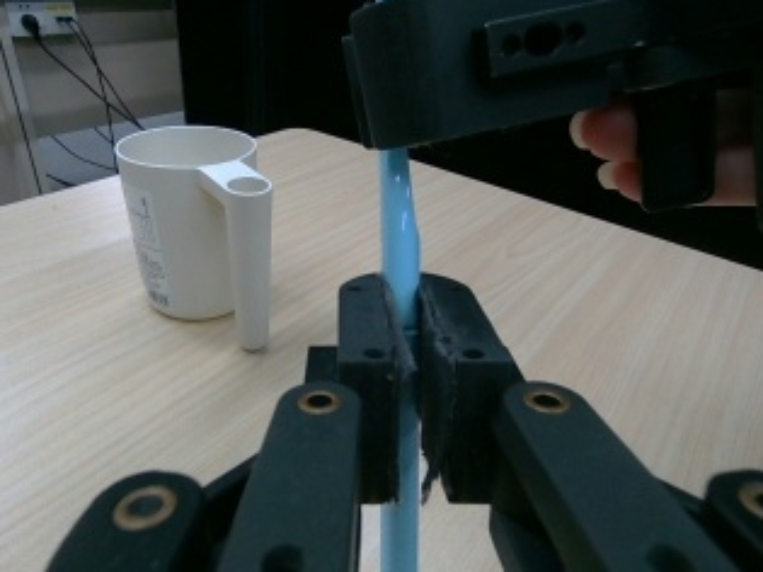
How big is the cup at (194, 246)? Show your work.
Actual span ≈ 11.7 cm
Opposite edges: (194, 127), (194, 318)
Span in the image = 318 - 127 = 191 px
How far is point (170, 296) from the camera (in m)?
0.30
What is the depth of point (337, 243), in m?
0.41
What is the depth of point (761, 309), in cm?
37.8
